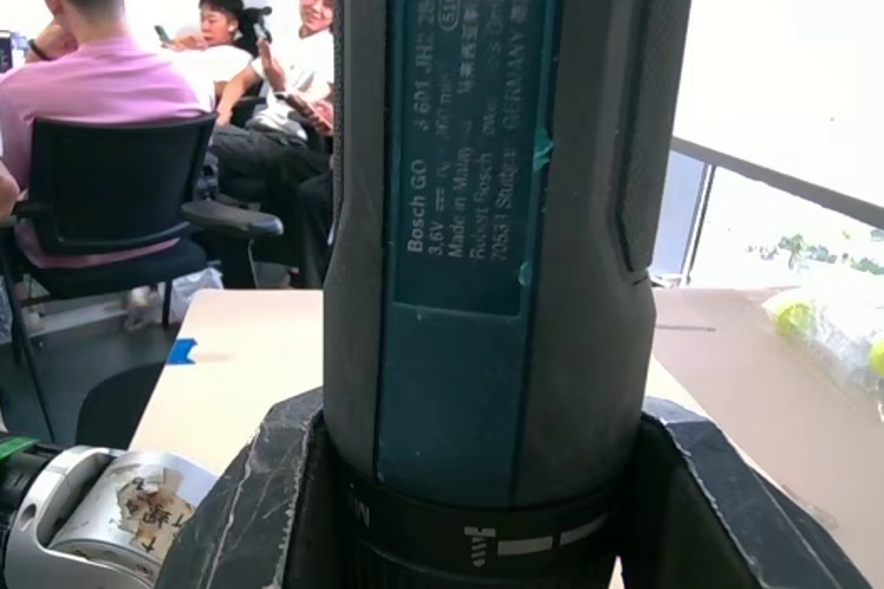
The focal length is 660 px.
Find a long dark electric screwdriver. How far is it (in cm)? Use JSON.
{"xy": [510, 59], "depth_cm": 5.7}
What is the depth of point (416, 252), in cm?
6.3
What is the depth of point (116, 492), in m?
0.24
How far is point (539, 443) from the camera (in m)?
0.07
